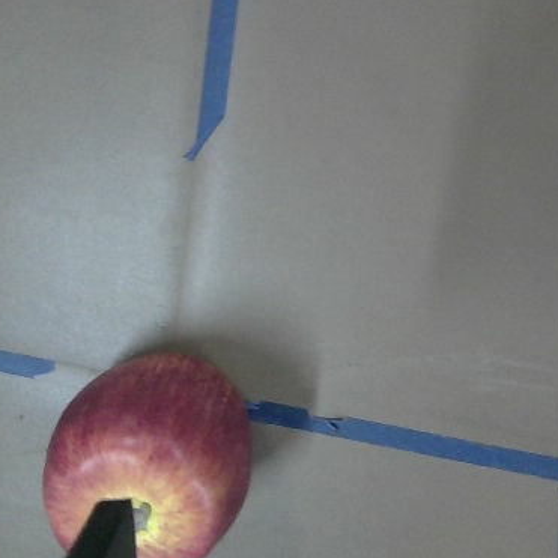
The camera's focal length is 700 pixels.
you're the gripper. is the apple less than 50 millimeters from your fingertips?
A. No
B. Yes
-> A
